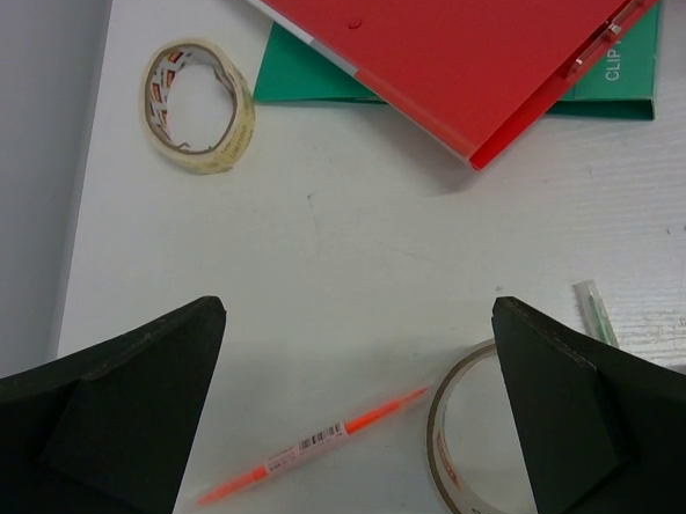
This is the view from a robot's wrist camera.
Input: With the tan tape roll at column 196, row 105 as the reference, is the red folder at column 464, row 44 to its left or right in the image?
Output: Right.
Input: Which way sideways should the green folder at column 627, row 83 move so that it sits halfway across the photo horizontally?
Output: Left.
Input: Would a person carrying the green folder at column 627, row 83 over to the orange marker at column 307, row 446 have to move it toward the right or the left side of the photo?
Output: Left.
Input: From the orange marker at column 307, row 446, is the tan tape roll at column 196, row 105 down or up in the frame?
Output: Up.
Input: Vertical direction only, in the image: which way is the green folder at column 627, row 83 from the orange marker at column 307, row 446, up or down?
Output: Up.
